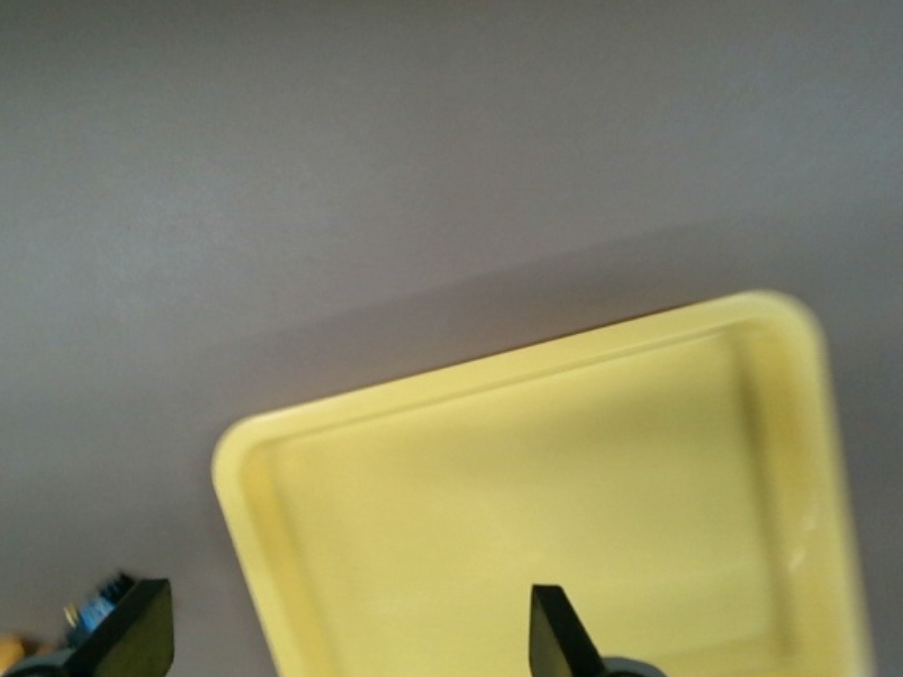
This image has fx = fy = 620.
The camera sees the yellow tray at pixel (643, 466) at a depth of 36.2 cm.
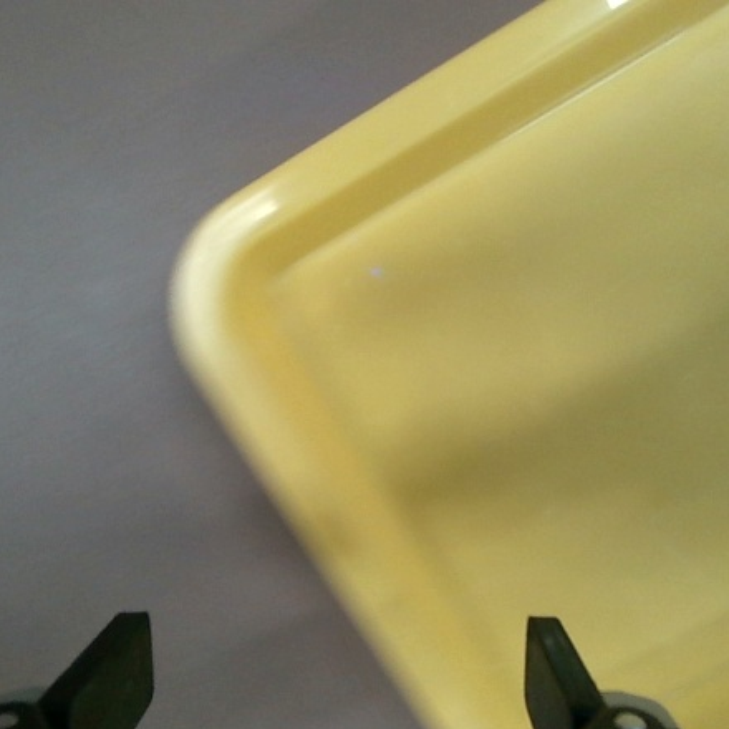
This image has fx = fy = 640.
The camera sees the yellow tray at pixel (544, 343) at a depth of 22.3 cm.
